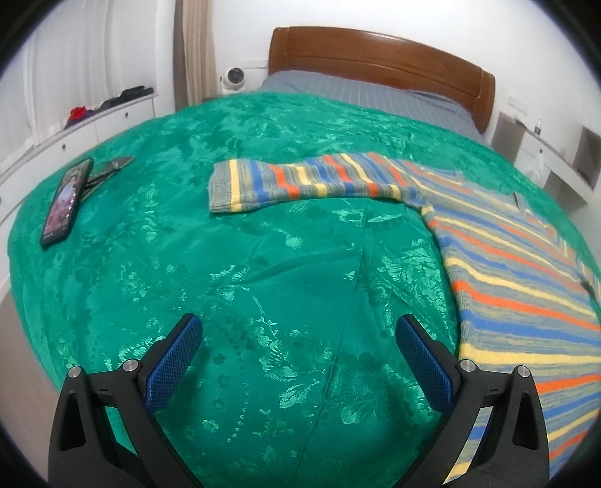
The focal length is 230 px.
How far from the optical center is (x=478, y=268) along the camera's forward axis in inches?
6.42

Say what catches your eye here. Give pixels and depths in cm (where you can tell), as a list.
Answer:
- single knitted sweater (518,270)
- thin metal stand (113,167): 27.4 cm
- bedspread (263,263): 16.2 cm

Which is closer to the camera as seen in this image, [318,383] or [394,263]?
[318,383]

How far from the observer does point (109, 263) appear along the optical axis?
0.480ft

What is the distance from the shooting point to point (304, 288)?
0.149m

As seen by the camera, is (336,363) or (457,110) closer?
(336,363)

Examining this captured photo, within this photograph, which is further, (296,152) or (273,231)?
(296,152)

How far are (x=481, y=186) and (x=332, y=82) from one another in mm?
1250

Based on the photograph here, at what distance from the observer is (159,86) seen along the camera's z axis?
134.6cm

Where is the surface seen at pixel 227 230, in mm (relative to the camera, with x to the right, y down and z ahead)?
(-59, -15, 185)

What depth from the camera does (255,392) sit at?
3.93 inches

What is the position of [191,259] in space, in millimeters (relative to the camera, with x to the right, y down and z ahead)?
(-80, 8, 160)

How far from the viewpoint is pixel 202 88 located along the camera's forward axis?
159.6 centimetres

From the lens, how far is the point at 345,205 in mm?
219

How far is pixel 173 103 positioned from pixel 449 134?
2134 mm

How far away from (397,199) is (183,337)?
0.239 m

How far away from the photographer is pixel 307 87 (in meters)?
1.125

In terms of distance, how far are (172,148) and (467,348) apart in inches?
18.02
